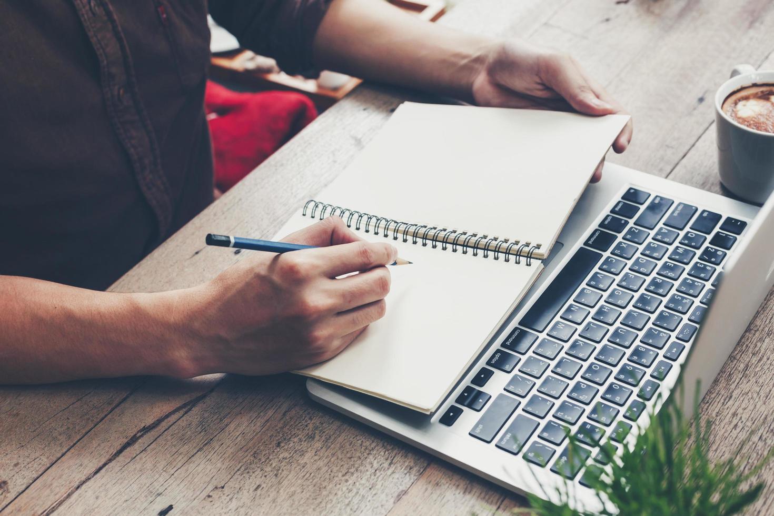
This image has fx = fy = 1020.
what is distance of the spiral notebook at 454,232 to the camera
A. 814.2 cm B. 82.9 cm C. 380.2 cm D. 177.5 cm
B.
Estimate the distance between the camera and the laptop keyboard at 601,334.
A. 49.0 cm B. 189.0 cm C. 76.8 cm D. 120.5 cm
C.
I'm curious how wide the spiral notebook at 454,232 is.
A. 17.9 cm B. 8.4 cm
A.
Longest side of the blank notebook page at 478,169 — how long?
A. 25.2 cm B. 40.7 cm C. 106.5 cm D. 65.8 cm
A.
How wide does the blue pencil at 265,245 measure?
0.7 cm
